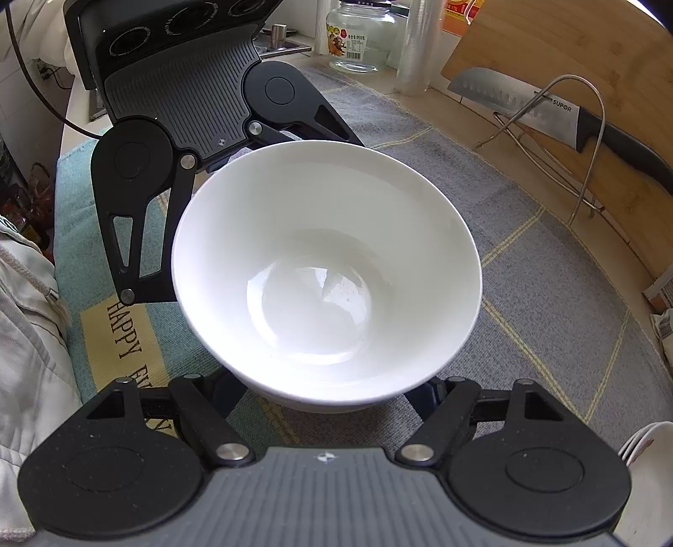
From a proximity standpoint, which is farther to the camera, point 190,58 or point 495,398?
point 190,58

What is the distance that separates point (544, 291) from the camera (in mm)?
210

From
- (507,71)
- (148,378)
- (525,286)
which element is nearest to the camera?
(148,378)

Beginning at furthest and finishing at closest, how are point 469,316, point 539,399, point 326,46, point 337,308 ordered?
1. point 326,46
2. point 337,308
3. point 469,316
4. point 539,399

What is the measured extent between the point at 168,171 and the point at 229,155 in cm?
3.1

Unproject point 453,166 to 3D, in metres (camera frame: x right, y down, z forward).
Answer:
(0.130, -0.124, 0.281)

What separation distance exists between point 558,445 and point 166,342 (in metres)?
0.194

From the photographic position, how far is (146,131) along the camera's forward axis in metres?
0.113

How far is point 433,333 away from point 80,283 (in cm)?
24.1

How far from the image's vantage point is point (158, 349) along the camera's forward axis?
6.67 inches

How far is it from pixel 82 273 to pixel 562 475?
28.4 cm

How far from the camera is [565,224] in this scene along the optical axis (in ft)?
0.837

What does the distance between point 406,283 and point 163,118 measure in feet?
0.439

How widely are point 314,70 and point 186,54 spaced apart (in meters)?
0.377

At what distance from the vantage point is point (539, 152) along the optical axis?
1.052 feet

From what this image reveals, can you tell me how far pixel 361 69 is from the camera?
0.409 metres

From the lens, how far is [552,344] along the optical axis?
0.607 feet

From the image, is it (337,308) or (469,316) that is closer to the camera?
(469,316)

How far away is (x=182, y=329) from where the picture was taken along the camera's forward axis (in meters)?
0.178

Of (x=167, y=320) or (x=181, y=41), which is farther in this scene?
(x=167, y=320)

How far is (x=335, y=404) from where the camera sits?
0.075 metres

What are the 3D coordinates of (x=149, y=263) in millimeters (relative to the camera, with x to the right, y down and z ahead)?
(-127, -18, 201)

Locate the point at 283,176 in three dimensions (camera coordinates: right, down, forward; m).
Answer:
(-0.017, -0.046, 0.122)
